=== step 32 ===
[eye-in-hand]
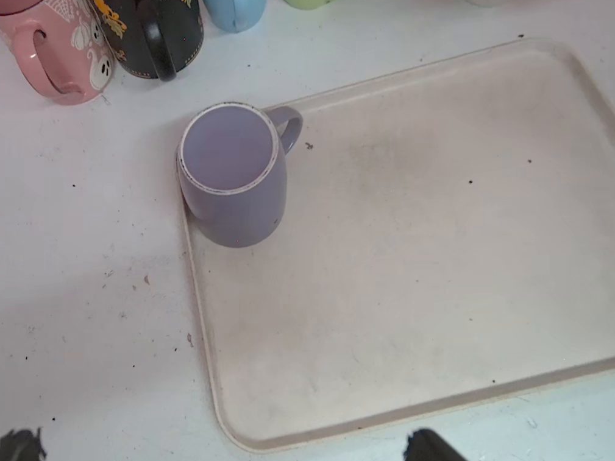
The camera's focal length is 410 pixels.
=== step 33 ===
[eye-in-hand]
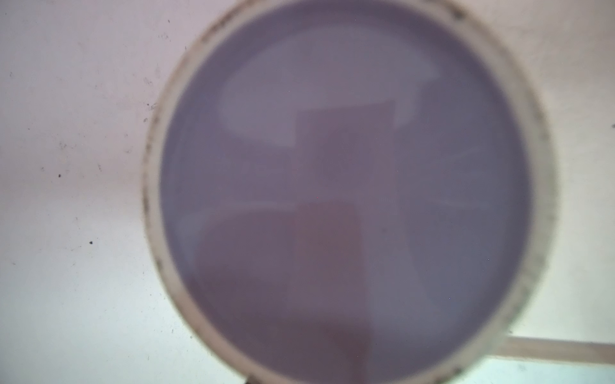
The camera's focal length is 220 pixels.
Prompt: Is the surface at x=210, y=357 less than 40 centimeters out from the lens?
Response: Yes.

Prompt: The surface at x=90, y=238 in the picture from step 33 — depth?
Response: 17.5 centimeters.

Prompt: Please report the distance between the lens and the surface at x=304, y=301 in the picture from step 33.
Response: 14.8 centimeters.

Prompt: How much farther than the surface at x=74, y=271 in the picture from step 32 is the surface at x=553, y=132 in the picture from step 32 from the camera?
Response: 7.2 centimeters.

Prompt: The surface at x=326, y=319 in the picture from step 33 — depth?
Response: 14.7 centimeters.

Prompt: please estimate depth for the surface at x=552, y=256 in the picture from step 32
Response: 37.1 centimeters.

